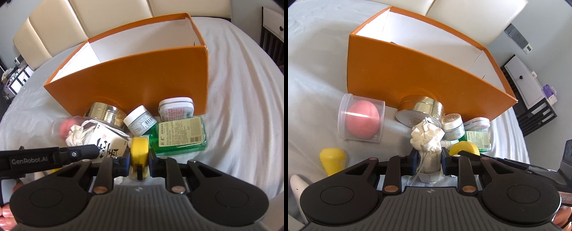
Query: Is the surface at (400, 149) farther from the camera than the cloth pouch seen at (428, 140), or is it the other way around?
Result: The surface at (400, 149).
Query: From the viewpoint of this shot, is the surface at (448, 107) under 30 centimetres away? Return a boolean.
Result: True
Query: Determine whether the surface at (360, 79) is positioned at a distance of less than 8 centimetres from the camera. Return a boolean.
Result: False
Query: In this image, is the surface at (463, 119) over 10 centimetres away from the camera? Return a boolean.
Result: True
